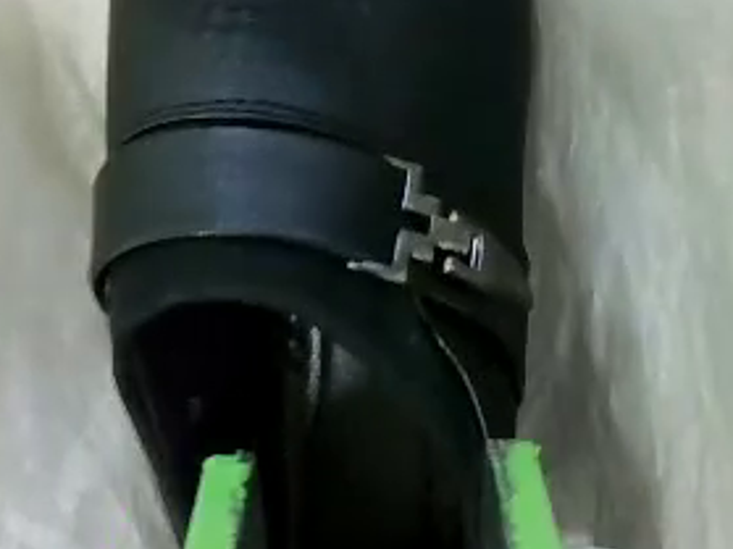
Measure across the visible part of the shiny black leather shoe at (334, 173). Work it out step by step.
Real span ≈ 7.7 cm
Endpoints: (104, 171), (521, 175)
Span in the image = √((521 - 104)² + (175 - 171)²) = 417 px
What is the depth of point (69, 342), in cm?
22.8
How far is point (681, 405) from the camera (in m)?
0.158
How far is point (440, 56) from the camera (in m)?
0.167
